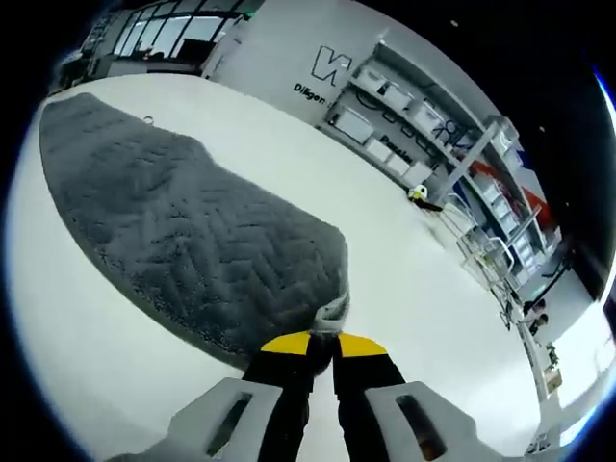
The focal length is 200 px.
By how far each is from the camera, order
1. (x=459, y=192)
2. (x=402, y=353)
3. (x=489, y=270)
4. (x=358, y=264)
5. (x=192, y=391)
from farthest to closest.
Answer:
(x=459, y=192), (x=489, y=270), (x=358, y=264), (x=402, y=353), (x=192, y=391)

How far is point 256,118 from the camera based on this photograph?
1.529 ft

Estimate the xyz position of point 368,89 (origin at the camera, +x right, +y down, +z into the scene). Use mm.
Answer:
(474, -1459, 1544)

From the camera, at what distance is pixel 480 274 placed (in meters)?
0.65

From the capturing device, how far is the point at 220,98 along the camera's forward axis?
484mm

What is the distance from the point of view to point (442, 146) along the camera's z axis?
1657 millimetres

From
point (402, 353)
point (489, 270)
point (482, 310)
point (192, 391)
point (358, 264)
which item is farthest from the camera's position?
point (489, 270)

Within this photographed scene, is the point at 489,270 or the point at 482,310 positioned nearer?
the point at 482,310

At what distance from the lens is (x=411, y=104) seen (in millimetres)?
1644

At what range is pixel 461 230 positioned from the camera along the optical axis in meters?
0.54

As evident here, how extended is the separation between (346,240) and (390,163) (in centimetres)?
202.1

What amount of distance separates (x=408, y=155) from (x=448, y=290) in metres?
2.47

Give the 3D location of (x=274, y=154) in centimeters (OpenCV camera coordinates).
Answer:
(-8.0, -15.4, 33.7)

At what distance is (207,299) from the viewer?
10.1 centimetres

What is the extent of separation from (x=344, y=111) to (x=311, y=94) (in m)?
0.61

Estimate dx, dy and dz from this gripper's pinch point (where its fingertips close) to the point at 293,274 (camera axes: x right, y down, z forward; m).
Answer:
(-0.030, -0.030, 0.016)

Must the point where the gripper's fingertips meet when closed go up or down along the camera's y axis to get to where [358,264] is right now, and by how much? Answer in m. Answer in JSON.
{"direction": "up", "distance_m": 0.027}

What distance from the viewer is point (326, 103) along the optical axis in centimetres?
209.7

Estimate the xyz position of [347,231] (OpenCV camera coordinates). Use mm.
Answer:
(39, -11, 273)

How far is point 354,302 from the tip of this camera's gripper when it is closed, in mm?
58

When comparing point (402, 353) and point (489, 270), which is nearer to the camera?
point (402, 353)

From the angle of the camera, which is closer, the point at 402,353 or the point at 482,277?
the point at 402,353

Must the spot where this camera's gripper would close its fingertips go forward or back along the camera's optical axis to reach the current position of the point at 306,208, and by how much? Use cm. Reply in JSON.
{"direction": "forward", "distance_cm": 12.9}

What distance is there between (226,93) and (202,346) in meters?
0.84

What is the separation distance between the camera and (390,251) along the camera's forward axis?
30.5cm

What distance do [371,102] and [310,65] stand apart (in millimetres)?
897

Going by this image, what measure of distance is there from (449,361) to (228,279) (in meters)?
0.27
